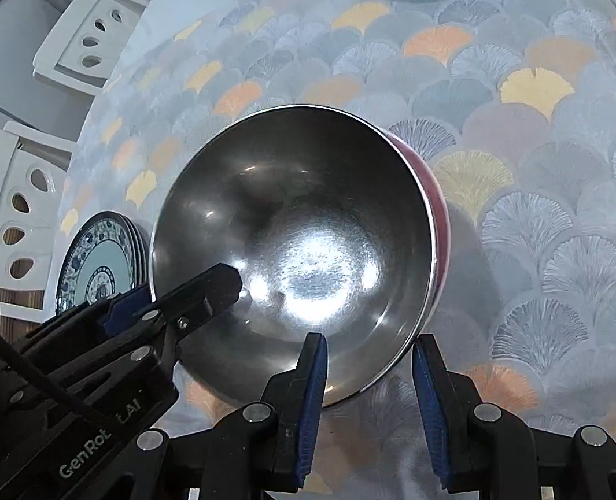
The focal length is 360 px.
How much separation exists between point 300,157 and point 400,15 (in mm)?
220

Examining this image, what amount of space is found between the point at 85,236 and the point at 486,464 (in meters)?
0.425

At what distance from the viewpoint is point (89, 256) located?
35.5 cm

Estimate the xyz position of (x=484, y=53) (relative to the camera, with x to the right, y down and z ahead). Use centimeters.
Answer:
(12.9, -15.2, 21.7)

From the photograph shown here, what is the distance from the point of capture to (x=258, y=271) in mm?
184

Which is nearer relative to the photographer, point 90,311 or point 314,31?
point 90,311

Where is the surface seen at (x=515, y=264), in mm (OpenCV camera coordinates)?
(116, 8, 176)

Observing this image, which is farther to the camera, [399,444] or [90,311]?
[399,444]

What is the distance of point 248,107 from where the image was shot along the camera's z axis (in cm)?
31.5

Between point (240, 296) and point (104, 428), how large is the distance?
0.108 meters

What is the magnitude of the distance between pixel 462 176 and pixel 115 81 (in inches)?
23.78

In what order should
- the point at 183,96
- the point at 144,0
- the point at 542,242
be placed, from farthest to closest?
the point at 144,0 → the point at 183,96 → the point at 542,242

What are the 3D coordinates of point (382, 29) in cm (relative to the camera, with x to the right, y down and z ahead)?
(5.9, -19.7, 26.9)

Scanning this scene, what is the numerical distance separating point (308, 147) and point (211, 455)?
0.122 meters

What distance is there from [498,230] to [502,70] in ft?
0.416

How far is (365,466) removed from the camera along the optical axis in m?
0.191

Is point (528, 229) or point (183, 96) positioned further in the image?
point (183, 96)

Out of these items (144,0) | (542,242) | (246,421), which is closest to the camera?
(246,421)

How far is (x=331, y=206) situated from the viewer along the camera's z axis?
168 mm

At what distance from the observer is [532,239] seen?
174 mm

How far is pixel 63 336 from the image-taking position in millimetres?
134

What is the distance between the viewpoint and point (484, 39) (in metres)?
0.220

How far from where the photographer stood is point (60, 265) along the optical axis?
432 millimetres
